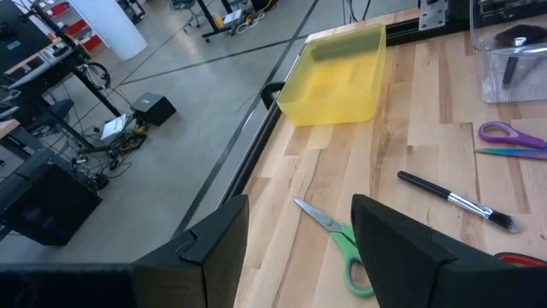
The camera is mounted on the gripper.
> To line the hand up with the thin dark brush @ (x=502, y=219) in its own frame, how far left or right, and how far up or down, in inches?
The sideways and vertical offset from the gripper's axis to the thin dark brush @ (x=502, y=219) is 9.3 in to the right and 4.4 in down.
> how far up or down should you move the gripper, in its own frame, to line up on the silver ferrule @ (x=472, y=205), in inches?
In the tool frame, the vertical correction needed to align with the silver ferrule @ (x=472, y=205) is 4.3 in down.
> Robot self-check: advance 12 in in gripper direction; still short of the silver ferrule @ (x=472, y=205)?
nope
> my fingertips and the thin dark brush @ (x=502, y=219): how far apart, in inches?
Around 12.2 in to the thin dark brush @ (x=502, y=219).
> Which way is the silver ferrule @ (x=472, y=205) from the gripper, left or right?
Right.
